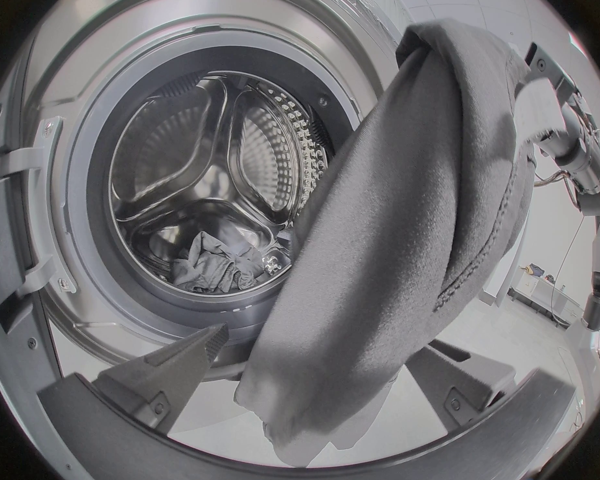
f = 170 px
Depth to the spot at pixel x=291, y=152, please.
approximately 46.1 centimetres
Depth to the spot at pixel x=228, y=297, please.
approximately 24.4 centimetres
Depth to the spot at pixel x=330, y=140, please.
approximately 21.8 centimetres
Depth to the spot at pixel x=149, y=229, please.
approximately 31.1 centimetres
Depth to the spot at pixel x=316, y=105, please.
approximately 17.0 centimetres
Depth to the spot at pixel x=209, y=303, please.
approximately 21.8 centimetres
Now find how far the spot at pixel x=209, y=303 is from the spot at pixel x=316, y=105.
approximately 30.0 centimetres
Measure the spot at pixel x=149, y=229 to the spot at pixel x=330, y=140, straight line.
approximately 41.9 centimetres
